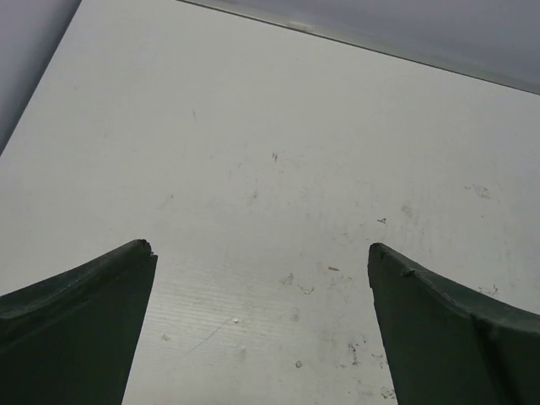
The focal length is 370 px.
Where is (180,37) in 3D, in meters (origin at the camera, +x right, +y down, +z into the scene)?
(-0.127, -0.233, 0.516)

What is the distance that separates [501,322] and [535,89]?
2.363ft

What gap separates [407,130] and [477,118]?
126 millimetres

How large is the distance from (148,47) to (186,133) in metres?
0.148

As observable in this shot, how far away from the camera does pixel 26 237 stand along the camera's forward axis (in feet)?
1.240

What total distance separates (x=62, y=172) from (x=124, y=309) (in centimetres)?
35.4

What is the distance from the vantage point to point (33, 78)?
46.7 cm

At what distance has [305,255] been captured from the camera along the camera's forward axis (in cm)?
41.9

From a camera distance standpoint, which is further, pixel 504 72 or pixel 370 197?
pixel 504 72

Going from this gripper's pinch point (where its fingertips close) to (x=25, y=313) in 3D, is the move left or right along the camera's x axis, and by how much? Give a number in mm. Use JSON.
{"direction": "left", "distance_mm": 46}

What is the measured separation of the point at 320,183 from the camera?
1.505ft

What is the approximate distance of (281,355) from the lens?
0.371m

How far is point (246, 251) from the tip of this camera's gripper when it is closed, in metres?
0.263

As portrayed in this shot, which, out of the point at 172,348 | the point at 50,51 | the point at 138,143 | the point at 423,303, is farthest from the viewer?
the point at 50,51

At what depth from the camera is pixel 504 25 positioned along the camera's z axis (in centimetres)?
54.1

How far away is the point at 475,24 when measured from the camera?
54.7 cm

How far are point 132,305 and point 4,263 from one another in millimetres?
326

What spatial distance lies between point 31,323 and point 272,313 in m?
0.331

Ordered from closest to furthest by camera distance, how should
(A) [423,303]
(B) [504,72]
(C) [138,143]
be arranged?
(A) [423,303], (C) [138,143], (B) [504,72]

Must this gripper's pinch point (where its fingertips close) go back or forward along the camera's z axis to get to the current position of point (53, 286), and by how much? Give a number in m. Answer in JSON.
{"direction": "back", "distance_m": 0.056}

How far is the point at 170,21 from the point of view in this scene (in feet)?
1.722

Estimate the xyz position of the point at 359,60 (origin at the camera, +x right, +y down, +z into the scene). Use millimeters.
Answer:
(135, -216, 554)

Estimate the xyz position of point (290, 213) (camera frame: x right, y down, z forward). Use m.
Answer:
(0.025, 0.013, 0.436)

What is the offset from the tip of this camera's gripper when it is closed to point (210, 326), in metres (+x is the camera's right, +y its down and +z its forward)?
(-0.056, 0.108, 0.223)

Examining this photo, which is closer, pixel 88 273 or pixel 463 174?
pixel 88 273

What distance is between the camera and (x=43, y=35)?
1.556ft

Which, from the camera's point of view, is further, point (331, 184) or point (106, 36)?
point (106, 36)
